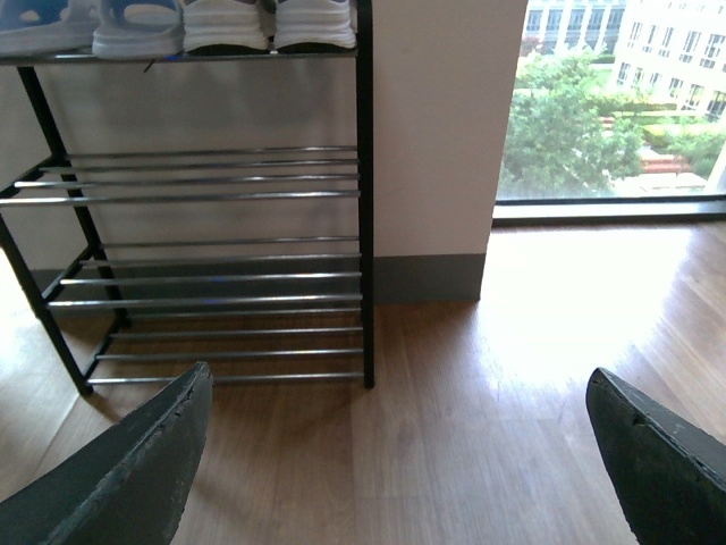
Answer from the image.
Prompt: Is pixel <541, 378> farther from the camera than pixel <606, 189>, or is it the other way around?
Response: pixel <606, 189>

Prompt: What's the camera's distance to pixel <690, 443>? (Unit: metres) Leave out the unit.
Response: 0.073

Prompt: Is pixel <132, 496> in excess of 0.04m from the lens?
Response: yes

Prompt: Say which is nearer to the lens: pixel <585, 150> or pixel <677, 384>.
Response: pixel <677, 384>

Prompt: I want to know how far pixel <690, 443> is from pixel <585, 150>. (Unit: metres) Leave out the unit.
Response: 1.316

Prompt: Check whether the distance from the camera to pixel <592, 344> is below 2m.
Response: yes

Prompt: distance pixel <132, 496> and pixel <541, 378>
(Unit: metres) Leave out the unit.
Response: 0.808

